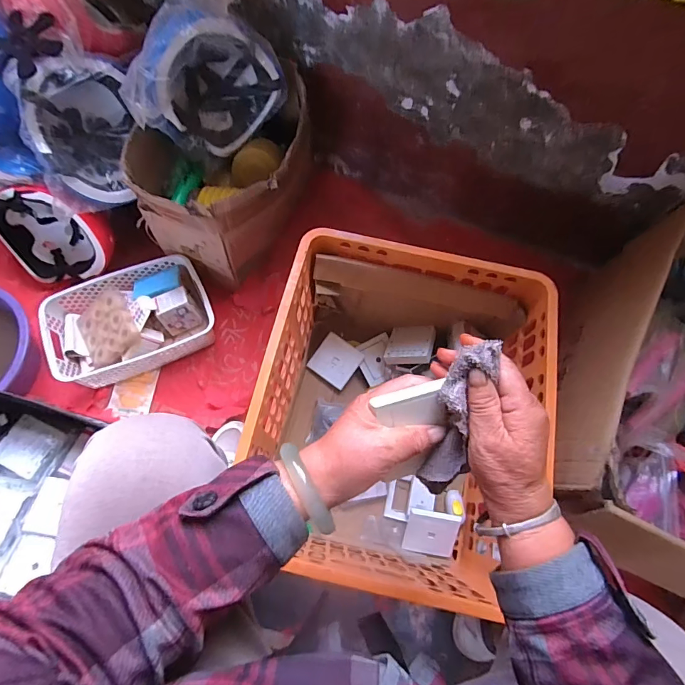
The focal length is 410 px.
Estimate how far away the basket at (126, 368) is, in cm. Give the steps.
Edges: (44, 354), (207, 294)
Real size ≈ 34.9 cm
Apparent size = √((207 - 44)² + (354 - 294)²) = 174 px
Distance from the camera = focal length · real size / apparent size = 410 · 34.9 / 174 = 82.2 cm
